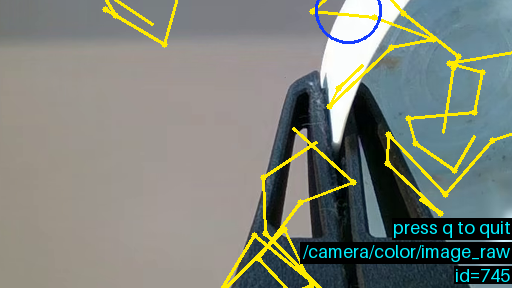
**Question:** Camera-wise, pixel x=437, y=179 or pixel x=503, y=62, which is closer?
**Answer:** pixel x=503, y=62

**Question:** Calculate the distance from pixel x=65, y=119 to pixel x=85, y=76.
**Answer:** 0.03 m

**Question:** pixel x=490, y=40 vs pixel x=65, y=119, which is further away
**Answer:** pixel x=65, y=119

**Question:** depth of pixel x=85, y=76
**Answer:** 0.27 m

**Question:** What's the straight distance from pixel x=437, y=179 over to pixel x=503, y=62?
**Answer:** 0.05 m

